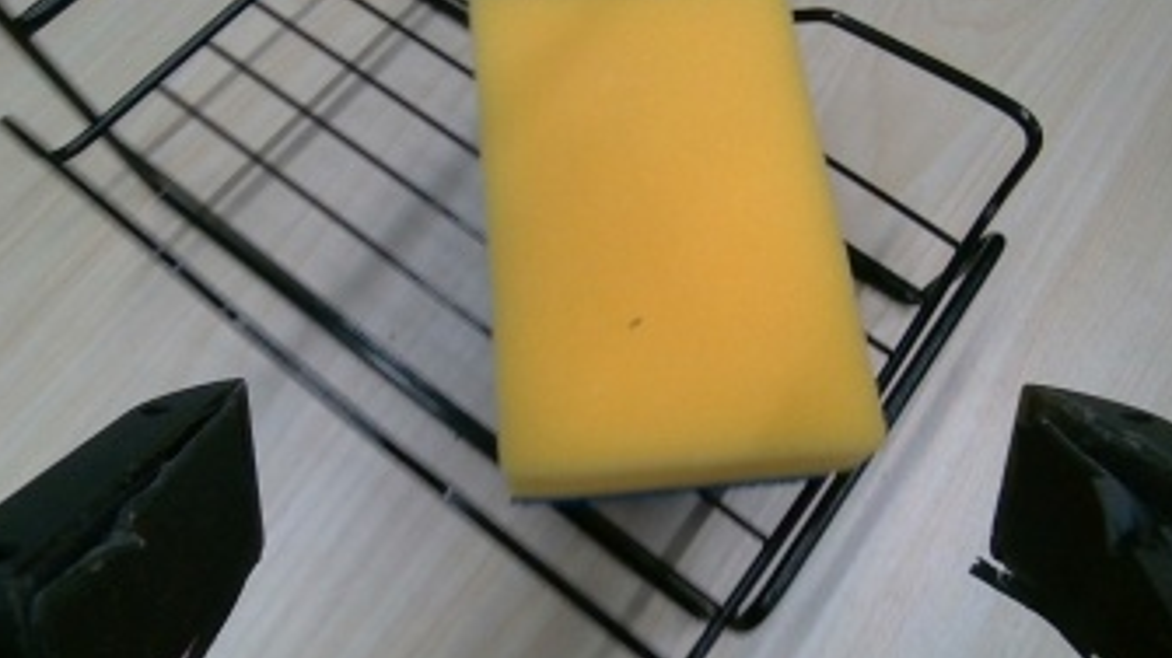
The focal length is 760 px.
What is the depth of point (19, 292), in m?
0.214
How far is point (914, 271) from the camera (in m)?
0.219
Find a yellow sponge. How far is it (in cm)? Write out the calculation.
Location: (662, 232)
Edges: (493, 246), (838, 218)
Size in pixels = √((838 - 493)² + (246 - 218)²) = 346 px
Physical size ≈ 6.9 cm
Depth = focal length · physical size / size in pixels = 760 · 6.9 / 346 = 15.2 cm
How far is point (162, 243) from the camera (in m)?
0.220
